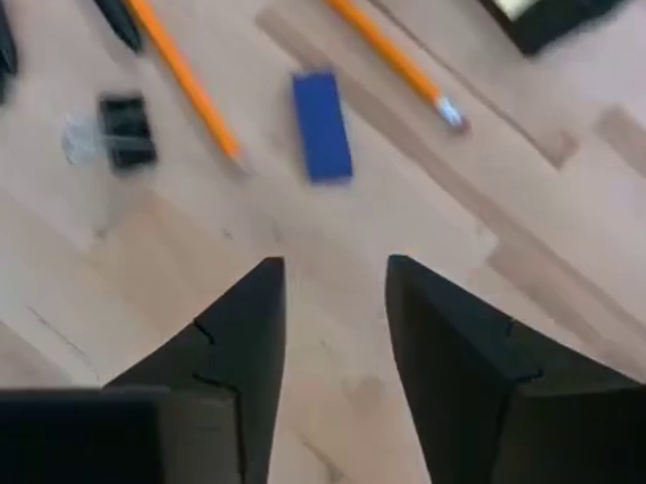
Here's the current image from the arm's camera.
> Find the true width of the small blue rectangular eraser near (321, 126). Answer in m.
Probably around 0.021 m.
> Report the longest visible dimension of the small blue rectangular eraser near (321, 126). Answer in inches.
About 2.0 in.
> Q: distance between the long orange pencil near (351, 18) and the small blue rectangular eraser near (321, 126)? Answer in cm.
About 5.2 cm.
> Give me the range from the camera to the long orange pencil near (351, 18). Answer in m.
0.236 m.
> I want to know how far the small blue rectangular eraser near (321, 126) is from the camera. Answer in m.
Roughly 0.232 m from the viewpoint.
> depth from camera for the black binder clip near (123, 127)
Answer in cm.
Around 22.8 cm.
